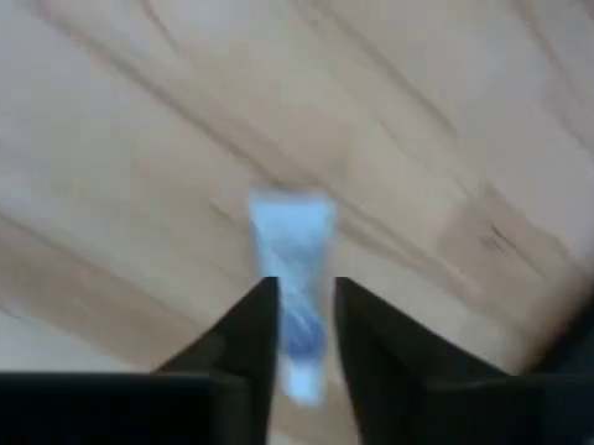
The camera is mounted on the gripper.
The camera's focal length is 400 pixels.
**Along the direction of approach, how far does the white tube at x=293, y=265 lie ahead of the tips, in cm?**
7.9 cm

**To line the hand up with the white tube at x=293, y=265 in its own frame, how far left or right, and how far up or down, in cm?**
Right 0.1 cm, then down 3.1 cm

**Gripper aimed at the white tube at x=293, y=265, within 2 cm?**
Nope

